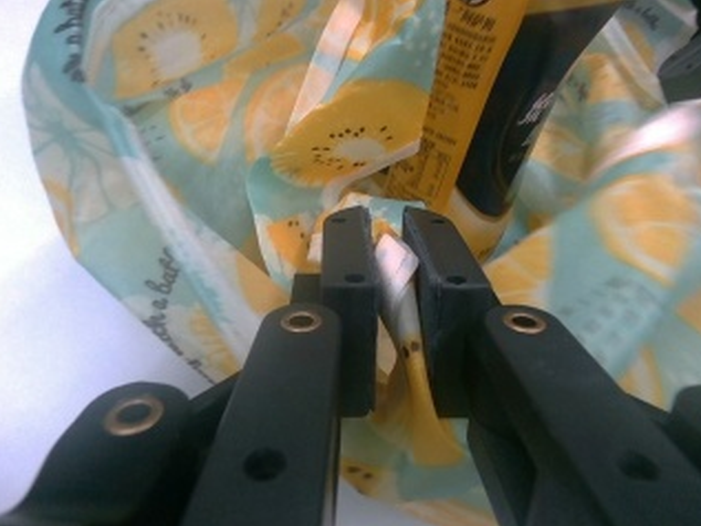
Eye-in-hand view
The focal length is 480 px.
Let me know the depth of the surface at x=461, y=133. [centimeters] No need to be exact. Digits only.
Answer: 14
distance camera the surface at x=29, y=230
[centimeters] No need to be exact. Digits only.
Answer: 20
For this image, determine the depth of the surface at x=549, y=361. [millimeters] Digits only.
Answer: 67
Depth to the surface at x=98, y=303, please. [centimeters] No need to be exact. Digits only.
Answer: 18
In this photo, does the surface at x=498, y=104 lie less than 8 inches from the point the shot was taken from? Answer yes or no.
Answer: Yes
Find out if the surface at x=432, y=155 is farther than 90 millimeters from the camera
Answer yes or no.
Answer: Yes
